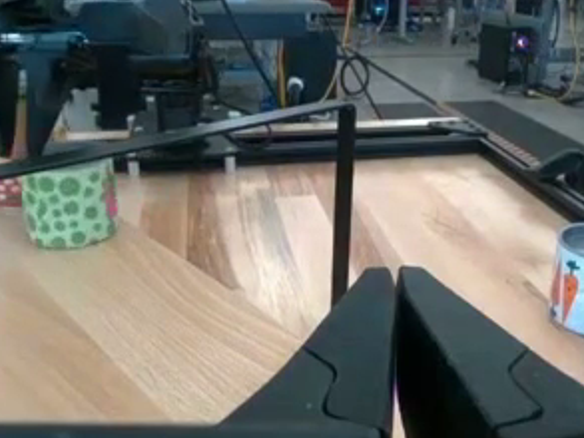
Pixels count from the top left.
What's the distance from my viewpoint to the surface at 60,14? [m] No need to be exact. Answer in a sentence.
Measured from the camera, the surface at 60,14 is 0.43 m away.

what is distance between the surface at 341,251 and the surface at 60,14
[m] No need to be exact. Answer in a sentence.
The Euclidean distance from the surface at 341,251 to the surface at 60,14 measures 0.26 m.

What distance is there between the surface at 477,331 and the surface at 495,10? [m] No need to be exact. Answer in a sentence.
The straight-line distance between the surface at 477,331 and the surface at 495,10 is 4.86 m.

